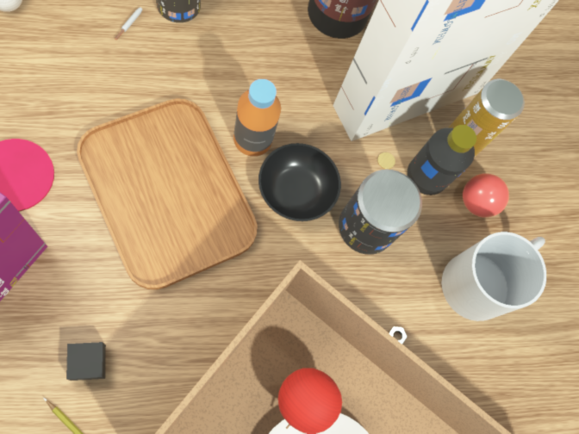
the tray at x=166, y=193 camera distance (inches)	30.9
Euclidean the spot at x=100, y=317–the spot at x=513, y=167 (inches)	22.5
depth at the can at x=380, y=212 (inches)	27.6
the ball at x=485, y=195 distance from lens (inches)	31.1
camera range to the bottle at x=443, y=158 (inches)	29.6
viewer distance to the spot at x=140, y=139 (inches)	31.5
